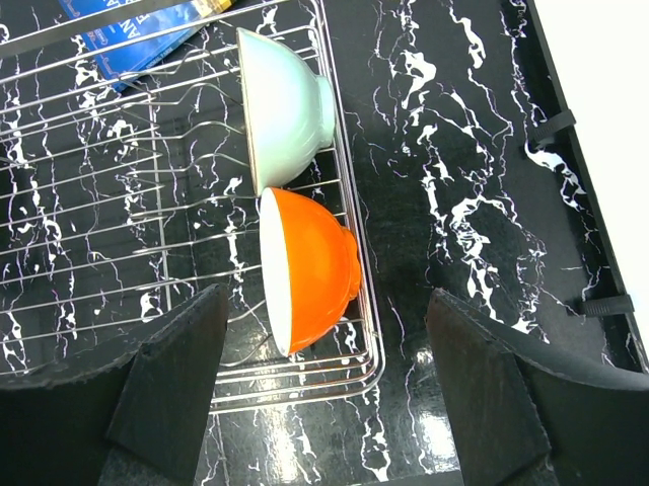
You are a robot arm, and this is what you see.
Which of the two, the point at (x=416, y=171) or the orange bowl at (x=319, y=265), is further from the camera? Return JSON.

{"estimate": "point at (x=416, y=171)"}

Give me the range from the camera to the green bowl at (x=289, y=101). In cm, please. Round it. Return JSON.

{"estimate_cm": 26}

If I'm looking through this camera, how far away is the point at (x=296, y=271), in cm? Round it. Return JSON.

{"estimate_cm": 23}

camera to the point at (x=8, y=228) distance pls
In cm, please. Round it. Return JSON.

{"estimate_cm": 43}

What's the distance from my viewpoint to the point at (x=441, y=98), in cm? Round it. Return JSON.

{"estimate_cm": 36}

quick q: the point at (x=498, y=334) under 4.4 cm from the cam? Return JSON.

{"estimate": false}

